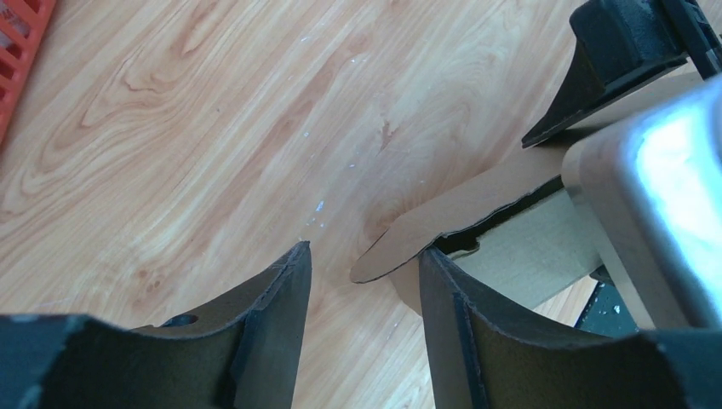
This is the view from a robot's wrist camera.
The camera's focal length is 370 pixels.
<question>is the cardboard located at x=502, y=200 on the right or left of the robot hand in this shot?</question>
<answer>right</answer>
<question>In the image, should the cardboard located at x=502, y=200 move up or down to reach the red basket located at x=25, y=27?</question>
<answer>up</answer>
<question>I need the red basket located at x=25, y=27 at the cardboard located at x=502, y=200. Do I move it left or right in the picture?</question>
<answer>right</answer>
